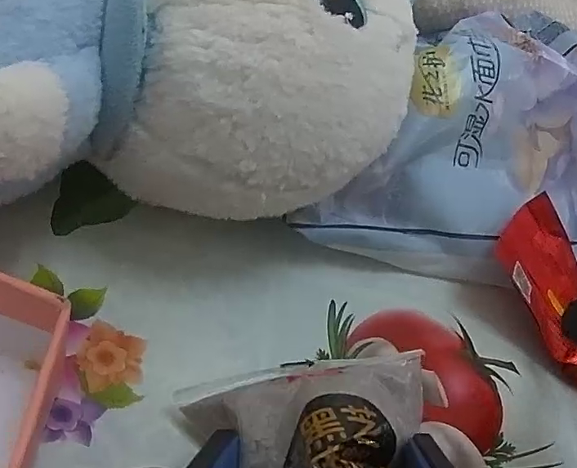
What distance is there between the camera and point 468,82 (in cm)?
24.0

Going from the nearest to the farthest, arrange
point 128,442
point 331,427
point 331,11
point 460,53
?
point 331,427
point 128,442
point 331,11
point 460,53

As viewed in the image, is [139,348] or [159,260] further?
[159,260]

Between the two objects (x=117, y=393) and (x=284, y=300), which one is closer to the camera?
(x=117, y=393)

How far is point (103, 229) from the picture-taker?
210mm

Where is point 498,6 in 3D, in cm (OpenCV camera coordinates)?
(12.5, -14.1, 33.9)

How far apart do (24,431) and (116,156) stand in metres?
0.090

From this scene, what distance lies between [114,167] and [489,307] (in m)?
0.164

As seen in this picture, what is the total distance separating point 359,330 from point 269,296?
0.035 meters

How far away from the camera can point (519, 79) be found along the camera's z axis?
25.3 centimetres

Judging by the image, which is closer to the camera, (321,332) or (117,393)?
(117,393)

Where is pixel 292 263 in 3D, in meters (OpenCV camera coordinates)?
(0.001, 0.011, 0.230)

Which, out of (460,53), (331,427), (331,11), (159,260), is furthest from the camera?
(460,53)

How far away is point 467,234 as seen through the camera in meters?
0.249

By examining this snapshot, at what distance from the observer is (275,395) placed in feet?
0.485

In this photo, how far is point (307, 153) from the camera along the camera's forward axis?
18.3cm

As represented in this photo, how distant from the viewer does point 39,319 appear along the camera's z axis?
5.68 inches

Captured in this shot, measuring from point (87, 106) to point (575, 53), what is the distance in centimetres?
24.6

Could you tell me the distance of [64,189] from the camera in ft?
0.699

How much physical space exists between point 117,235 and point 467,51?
6.25 inches

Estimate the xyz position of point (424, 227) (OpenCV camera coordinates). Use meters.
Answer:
(0.055, -0.003, 0.244)

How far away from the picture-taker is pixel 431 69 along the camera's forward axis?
23.8 cm

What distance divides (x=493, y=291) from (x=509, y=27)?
0.127 metres
